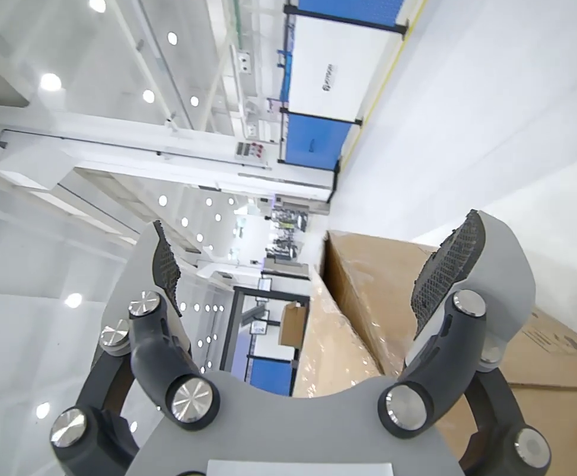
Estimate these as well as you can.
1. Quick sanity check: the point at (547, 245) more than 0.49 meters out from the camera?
no
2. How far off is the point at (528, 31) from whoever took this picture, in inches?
37.3
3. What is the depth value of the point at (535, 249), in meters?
0.217
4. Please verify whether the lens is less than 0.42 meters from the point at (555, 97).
no
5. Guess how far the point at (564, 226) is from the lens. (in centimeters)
19.1
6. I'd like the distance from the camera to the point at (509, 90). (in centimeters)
106.7
